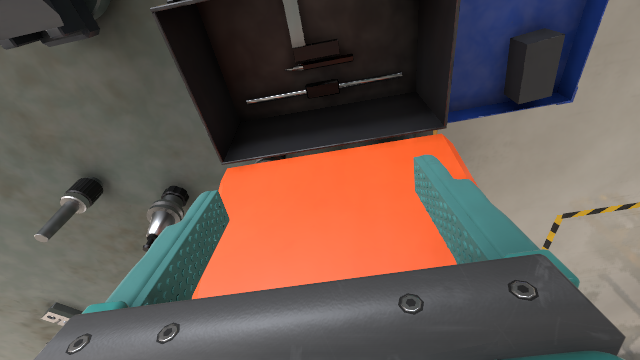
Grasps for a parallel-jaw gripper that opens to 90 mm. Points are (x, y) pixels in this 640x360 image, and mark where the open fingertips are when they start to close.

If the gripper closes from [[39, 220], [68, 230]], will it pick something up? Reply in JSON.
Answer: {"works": true}

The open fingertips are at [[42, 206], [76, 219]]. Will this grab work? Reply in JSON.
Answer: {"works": false, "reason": "misses"}

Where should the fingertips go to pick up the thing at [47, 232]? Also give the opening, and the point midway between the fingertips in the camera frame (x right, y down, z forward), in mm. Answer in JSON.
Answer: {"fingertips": [[37, 216], [71, 228]], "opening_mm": 50, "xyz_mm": [-457, 74, 495]}

